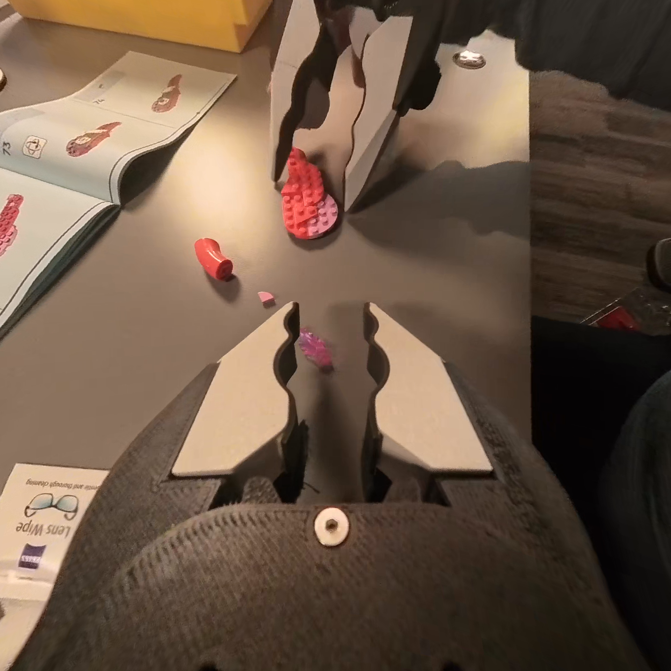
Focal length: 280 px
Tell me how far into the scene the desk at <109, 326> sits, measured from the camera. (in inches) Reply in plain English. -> It's about 6.8 inches away.
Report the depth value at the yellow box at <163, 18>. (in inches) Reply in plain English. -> Somewhere near 11.2 inches.
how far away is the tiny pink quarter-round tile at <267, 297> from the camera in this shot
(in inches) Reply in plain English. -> It's roughly 7.1 inches from the lens.
